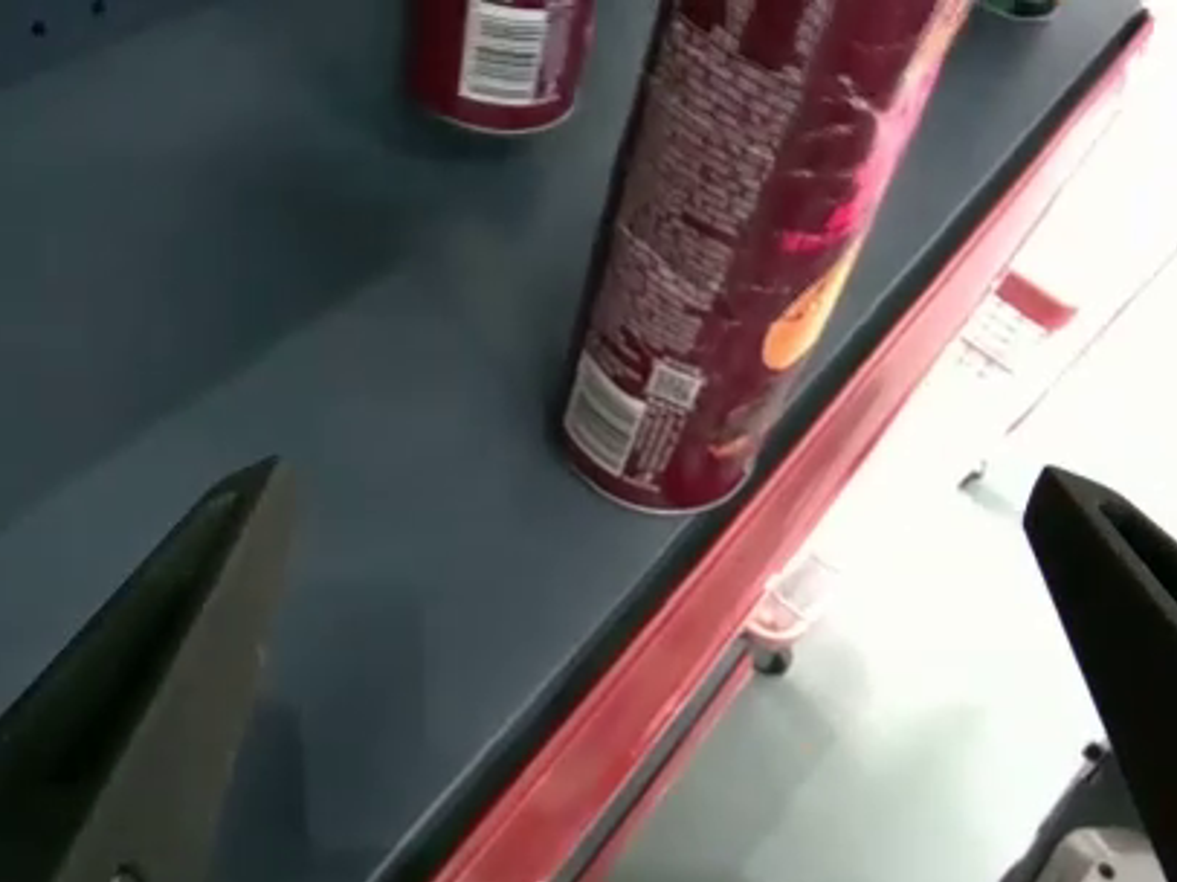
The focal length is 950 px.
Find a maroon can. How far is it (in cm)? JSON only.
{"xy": [787, 85], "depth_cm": 17.6}
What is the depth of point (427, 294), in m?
0.31
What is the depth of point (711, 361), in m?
0.23
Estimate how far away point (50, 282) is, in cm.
28.7
